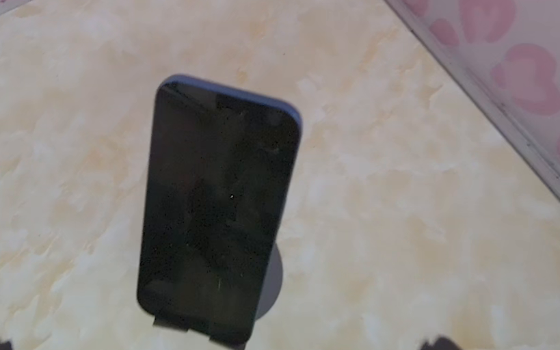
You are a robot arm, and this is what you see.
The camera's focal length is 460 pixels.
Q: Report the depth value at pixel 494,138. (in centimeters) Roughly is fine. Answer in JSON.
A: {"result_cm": 39}
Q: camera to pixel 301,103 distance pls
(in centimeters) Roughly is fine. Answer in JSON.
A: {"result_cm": 39}
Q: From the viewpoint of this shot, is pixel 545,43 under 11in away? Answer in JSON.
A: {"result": false}
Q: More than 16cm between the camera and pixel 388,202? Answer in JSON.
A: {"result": true}
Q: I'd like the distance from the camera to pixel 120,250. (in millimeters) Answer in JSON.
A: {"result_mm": 336}
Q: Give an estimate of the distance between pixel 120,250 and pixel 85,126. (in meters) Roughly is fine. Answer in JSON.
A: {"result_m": 0.10}
